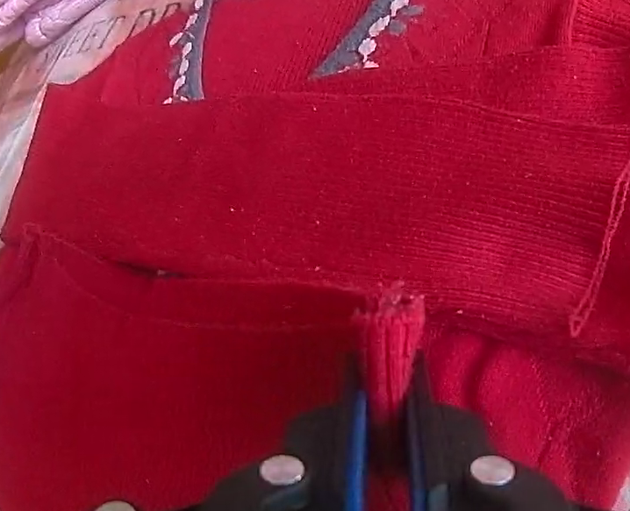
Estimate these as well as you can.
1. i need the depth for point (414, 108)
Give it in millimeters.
211 millimeters
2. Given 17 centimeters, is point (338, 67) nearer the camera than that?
no
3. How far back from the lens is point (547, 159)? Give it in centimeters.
16.9 centimeters
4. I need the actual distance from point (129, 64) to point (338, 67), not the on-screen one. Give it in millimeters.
224 millimeters
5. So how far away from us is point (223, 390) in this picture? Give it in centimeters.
19.9 centimeters
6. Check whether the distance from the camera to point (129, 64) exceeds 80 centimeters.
no
